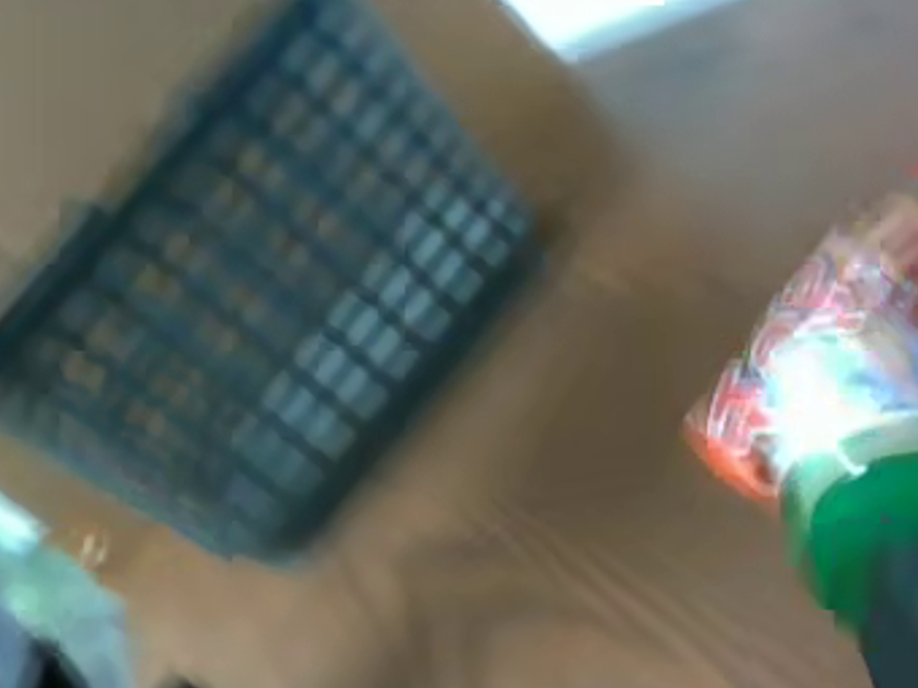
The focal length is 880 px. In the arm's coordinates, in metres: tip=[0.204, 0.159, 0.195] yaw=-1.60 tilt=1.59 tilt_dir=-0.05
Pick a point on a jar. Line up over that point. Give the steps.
Jar: at (905, 468)
Spot straight below the gripper: below the image
Gap right in the image ≈ 0.055 m
Gap up in the image ≈ 0.127 m
Image right, in the arm's axes = (cos(yaw), sin(yaw)) = (cos(-1.60), sin(-1.60)) = (-0.029, -1.000)
Image up, in the arm's axes = (-sin(yaw), cos(yaw)) = (1.000, -0.029)
Move = gap right × image right + gap up × image up = 0.055 × (-0.029, -1.000) + 0.127 × (1.000, -0.029) = (0.125, -0.059) m
New position = tip + move = (0.204, 0.159) + (0.125, -0.059) = (0.329, 0.100) m
Distance to move = √(0.125² + (-0.059)²) = 0.138 m
Lined up before moving (within 0.02 m)? 0.138 ≥ 0.02, so no
